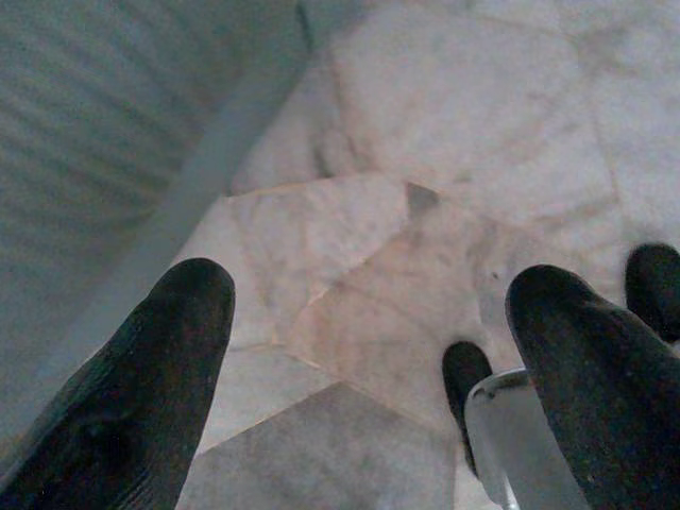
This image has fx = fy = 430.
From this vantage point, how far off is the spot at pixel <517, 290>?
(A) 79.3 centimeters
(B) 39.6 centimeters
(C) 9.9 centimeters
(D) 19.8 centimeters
C
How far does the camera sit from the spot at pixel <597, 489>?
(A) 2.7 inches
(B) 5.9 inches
A
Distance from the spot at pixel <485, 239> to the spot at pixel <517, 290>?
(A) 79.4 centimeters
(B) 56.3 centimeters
B
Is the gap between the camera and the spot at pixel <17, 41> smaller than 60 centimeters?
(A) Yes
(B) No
A
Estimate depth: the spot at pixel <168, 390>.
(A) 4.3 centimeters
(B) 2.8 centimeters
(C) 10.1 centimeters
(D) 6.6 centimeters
D
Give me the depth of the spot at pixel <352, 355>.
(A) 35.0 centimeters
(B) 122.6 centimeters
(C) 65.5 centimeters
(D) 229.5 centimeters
C
